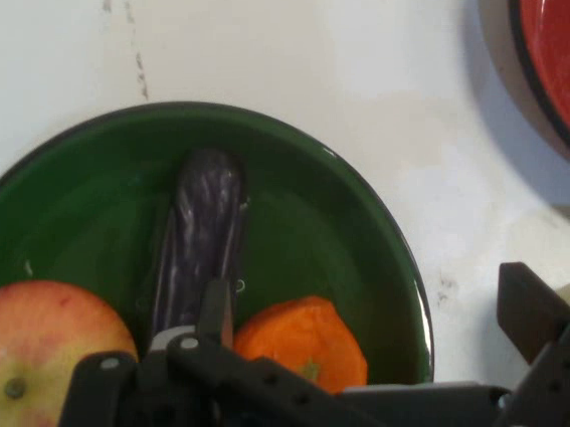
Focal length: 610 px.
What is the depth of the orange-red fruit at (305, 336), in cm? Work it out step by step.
Physical size ~ 5.1 cm
Opposite edges: (254, 316), (366, 361)
Apparent size = sqrt((366 - 254)**2 + (361 - 316)**2) = 121 px
Distance = focal length * physical size / apparent size = 610 * 5.1 / 121 = 25.7 cm
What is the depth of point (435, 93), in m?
0.332
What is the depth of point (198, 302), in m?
0.263
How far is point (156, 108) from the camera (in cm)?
29.1
